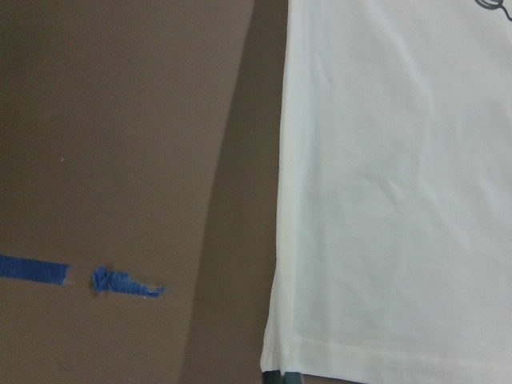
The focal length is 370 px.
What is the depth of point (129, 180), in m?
0.20
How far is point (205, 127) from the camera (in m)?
0.21
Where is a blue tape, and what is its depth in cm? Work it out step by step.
Location: (38, 271)
Edge pixels: (32, 281), (35, 260)
Apparent size = sqrt((35 - 32)**2 + (281 - 260)**2) = 21 px
True size ~ 1.0 cm
Distance = focal length * true size / apparent size = 370 * 1.0 / 21 = 17.6 cm
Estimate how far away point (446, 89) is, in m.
0.25
